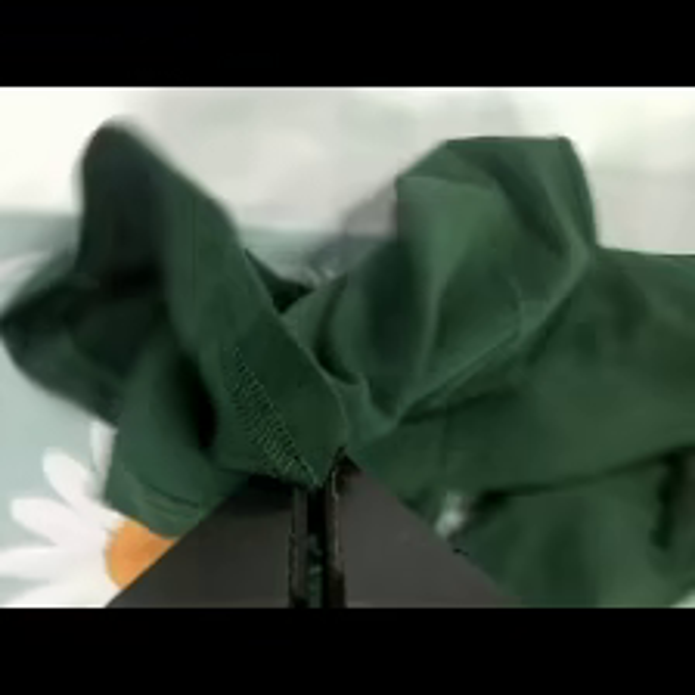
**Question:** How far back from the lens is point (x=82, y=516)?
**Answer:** Approximately 11.4 inches.

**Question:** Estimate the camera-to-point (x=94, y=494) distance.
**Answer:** Approximately 11.5 inches.

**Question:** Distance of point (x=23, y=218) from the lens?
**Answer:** Approximately 10.4 inches.

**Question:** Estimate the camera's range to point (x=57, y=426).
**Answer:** Approximately 11.0 inches.

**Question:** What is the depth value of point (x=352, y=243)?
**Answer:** Approximately 13.1 inches.

